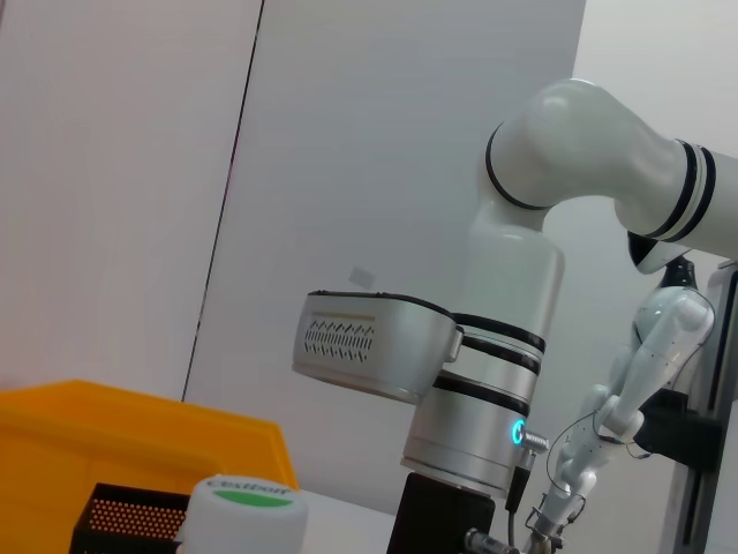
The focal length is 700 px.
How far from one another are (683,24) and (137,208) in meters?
1.999

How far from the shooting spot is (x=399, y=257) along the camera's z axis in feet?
2.770

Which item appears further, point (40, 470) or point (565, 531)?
point (565, 531)

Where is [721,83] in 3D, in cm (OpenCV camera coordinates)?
(109.1, -59.6, 215.0)

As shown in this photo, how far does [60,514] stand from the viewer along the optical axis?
45.9 cm

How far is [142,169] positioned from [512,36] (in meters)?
0.455

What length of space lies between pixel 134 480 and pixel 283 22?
0.617 m

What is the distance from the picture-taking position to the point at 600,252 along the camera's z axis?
7.345ft

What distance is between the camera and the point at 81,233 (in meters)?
0.620

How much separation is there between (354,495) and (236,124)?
0.472 metres

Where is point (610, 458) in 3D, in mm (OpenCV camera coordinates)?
(631, 453, 1795)

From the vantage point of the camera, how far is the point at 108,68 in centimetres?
60.9

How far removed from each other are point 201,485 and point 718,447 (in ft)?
6.177

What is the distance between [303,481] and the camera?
2.753 feet

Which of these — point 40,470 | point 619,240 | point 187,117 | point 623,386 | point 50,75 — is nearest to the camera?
point 40,470

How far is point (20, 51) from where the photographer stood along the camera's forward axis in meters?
0.512

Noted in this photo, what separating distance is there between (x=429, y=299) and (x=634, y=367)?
3.695 feet

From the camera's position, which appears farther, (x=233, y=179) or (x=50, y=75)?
(x=233, y=179)

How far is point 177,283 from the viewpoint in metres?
0.805

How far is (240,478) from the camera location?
0.203m

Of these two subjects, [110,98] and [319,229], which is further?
[319,229]

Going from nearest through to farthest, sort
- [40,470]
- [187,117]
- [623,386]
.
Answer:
[40,470]
[187,117]
[623,386]

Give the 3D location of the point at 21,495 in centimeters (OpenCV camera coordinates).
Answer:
(-22.1, 14.1, 46.2)
